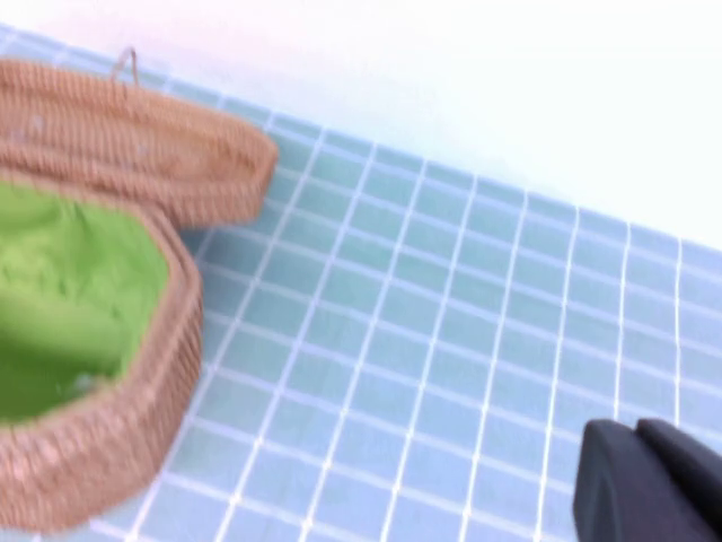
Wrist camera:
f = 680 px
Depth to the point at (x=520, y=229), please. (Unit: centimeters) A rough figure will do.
Maybe 60 cm.
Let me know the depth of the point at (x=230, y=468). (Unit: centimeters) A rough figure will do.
Maybe 44 cm.
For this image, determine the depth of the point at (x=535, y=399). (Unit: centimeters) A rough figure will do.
That's 50 cm.
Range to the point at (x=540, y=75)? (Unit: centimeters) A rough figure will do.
About 51 cm from the camera.
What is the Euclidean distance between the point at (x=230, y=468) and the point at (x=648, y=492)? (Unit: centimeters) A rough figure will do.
Just about 38 cm.
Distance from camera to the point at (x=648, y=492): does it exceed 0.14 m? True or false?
False.
